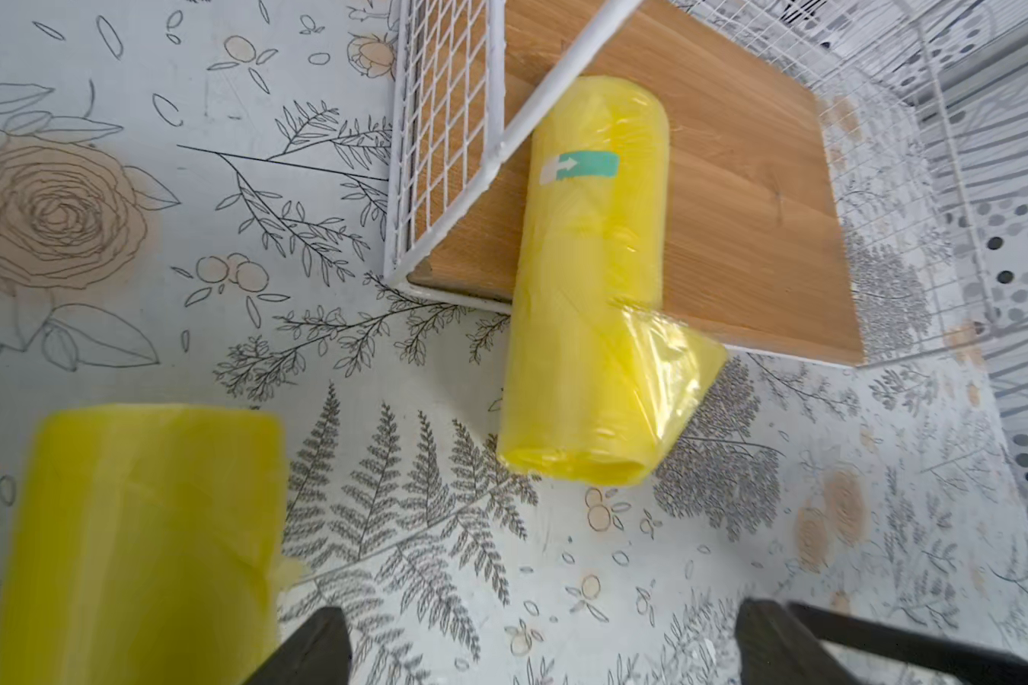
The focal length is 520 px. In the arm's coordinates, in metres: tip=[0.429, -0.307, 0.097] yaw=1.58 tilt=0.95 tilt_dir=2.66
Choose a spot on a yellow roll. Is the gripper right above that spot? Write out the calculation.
Yellow roll: pixel (608, 373)
Where the gripper would land: (392, 582)
Error right in the picture ≈ 0.041 m
Error up in the picture ≈ 0.057 m
Picture right, in the arm's axes = (cos(yaw), sin(yaw)) = (cos(1.58), sin(1.58)) = (-0.009, 1.000)
Picture up, in the arm's axes = (-sin(yaw), cos(yaw)) = (-1.000, -0.009)
Move = error right × picture right + error up × picture up = 0.041 × (-0.009, 1.000) + 0.057 × (-1.000, -0.009) = (-0.057, 0.040) m
New position = tip + move = (0.429, -0.307) + (-0.057, 0.040) = (0.372, -0.267) m
Distance to move = √((-0.057)² + 0.040²) = 0.070 m
Lined up (within 0.02 m)? 0.070 ≥ 0.02, so no
